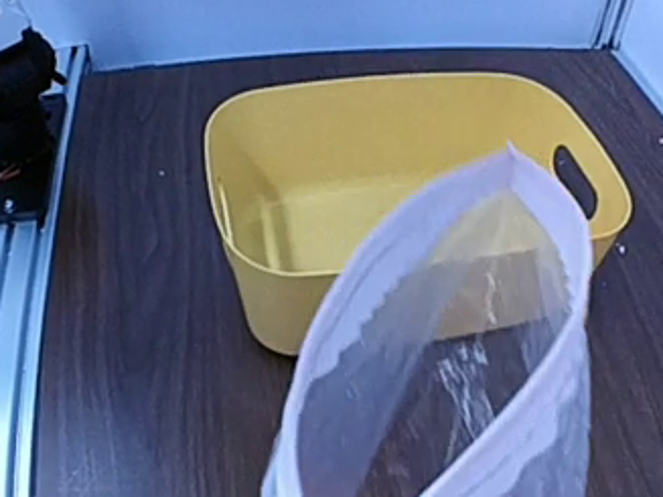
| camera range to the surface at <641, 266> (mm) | 606 |
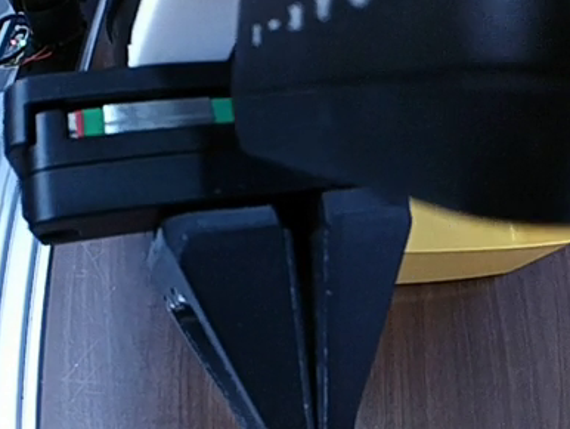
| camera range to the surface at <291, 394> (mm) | 92 |
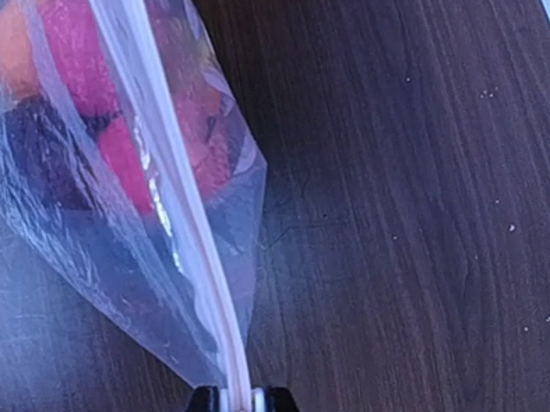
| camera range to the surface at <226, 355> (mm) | 92 |
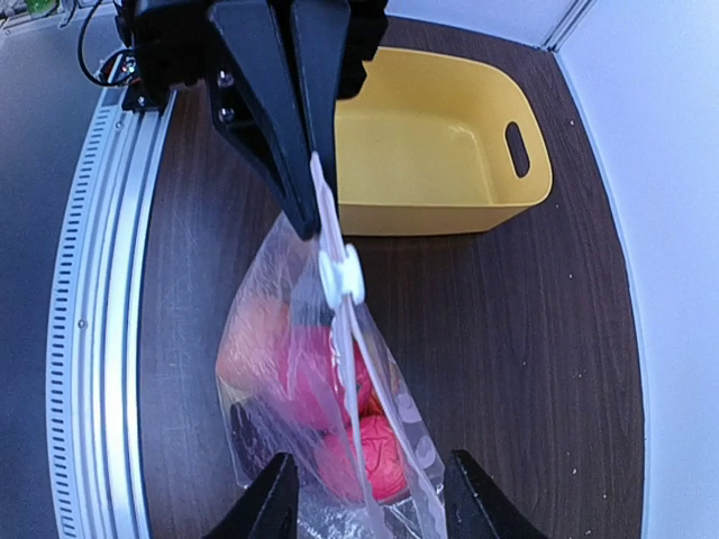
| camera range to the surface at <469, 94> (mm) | 473 |
